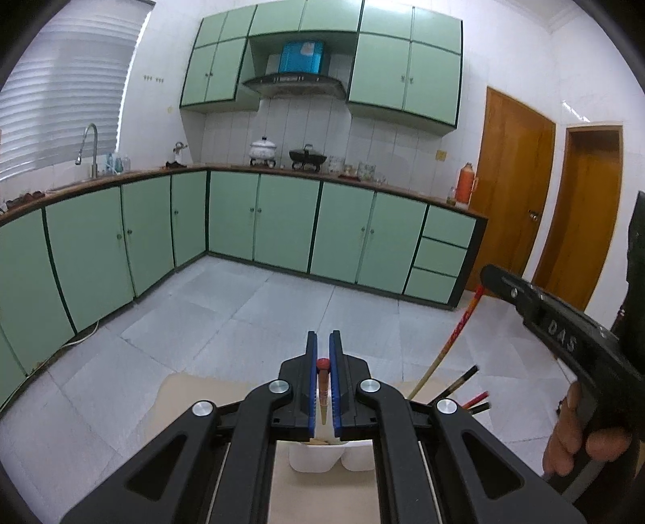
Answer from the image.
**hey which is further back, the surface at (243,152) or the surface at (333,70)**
surface at (243,152)

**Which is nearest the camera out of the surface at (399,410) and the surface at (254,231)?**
surface at (399,410)

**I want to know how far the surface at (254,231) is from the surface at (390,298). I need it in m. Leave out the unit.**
1.16

